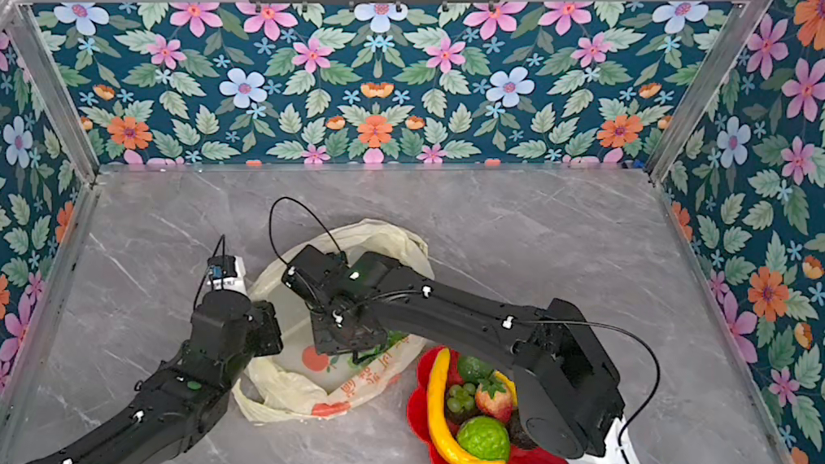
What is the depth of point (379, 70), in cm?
109.4
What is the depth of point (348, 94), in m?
1.141
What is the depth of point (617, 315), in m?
1.018
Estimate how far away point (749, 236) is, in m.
1.006
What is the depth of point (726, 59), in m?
1.035
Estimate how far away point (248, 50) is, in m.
1.059
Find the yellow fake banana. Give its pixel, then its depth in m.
(451, 445), 0.822 m
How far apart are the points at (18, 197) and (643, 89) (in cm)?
115.2
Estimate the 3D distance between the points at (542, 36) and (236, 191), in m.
0.640
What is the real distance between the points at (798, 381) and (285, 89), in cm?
96.3
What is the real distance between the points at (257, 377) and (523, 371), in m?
0.448
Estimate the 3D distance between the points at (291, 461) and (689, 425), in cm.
60.0
